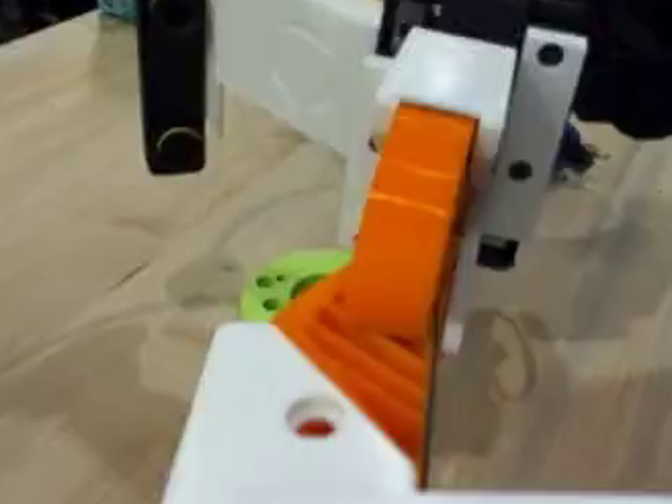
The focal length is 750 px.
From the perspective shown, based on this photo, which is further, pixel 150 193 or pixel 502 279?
pixel 150 193

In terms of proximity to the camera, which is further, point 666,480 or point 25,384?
point 25,384

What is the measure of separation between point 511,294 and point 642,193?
6.42 inches

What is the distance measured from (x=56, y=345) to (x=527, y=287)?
25.9cm

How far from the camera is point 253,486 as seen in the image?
0.09m

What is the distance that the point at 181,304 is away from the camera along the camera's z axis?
1.384ft

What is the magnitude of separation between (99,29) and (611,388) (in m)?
0.58

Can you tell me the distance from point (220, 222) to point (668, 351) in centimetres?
28.0

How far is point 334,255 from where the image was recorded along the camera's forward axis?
16.85 inches

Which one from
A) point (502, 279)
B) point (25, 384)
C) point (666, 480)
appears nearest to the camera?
point (666, 480)

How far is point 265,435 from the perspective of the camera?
0.10 metres

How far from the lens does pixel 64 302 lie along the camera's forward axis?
42.2 centimetres

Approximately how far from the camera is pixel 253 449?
100mm

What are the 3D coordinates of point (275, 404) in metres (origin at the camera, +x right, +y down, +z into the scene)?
(-0.008, 0.021, 0.107)

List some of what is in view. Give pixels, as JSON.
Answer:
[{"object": "orange wedge", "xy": [416, 226]}]

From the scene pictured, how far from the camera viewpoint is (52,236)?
0.47m

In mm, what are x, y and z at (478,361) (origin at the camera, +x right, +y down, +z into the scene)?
(75, 58, 389)

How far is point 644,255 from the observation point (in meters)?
0.46
